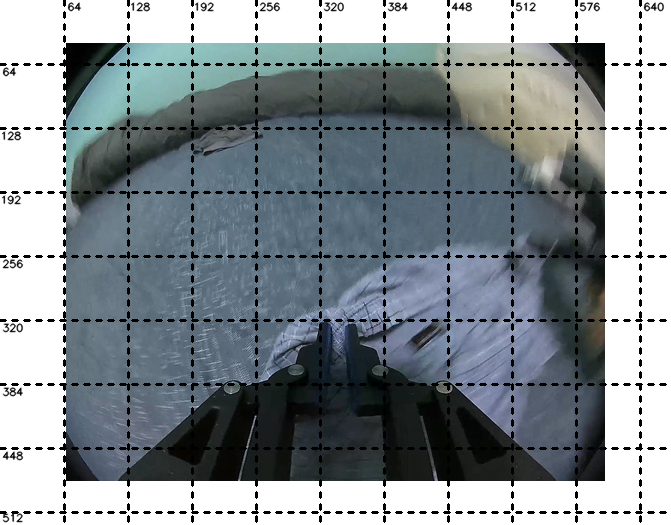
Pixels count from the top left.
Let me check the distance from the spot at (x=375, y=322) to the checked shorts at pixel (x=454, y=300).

Measured point to point, the spot at (x=375, y=322) and the checked shorts at pixel (x=454, y=300) are 2.7 inches apart.

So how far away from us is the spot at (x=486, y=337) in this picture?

Relative to the camera, the spot at (x=486, y=337) sits at a depth of 4.8 inches.

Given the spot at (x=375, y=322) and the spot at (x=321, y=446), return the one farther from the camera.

Measured from the camera, the farther of the spot at (x=375, y=322) and the spot at (x=321, y=446) is the spot at (x=375, y=322).

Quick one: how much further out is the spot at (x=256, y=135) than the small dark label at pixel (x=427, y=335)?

The spot at (x=256, y=135) is farther from the camera than the small dark label at pixel (x=427, y=335) by 11.8 inches.

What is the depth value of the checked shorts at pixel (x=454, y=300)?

The distance between the lens and the checked shorts at pixel (x=454, y=300) is 5.6 inches.

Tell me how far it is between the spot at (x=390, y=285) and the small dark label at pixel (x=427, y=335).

The 3D distance between the spot at (x=390, y=285) and the small dark label at pixel (x=427, y=335) comes to 1.8 inches.

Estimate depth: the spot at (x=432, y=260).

The z-distance from the camera to the spot at (x=432, y=260) is 6.7 inches.

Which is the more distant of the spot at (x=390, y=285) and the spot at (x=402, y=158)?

In this photo, of the spot at (x=390, y=285) and the spot at (x=402, y=158), the more distant one is the spot at (x=402, y=158).

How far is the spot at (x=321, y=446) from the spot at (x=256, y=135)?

The direct distance between the spot at (x=321, y=446) and the spot at (x=256, y=135) works out to 22.5 inches.

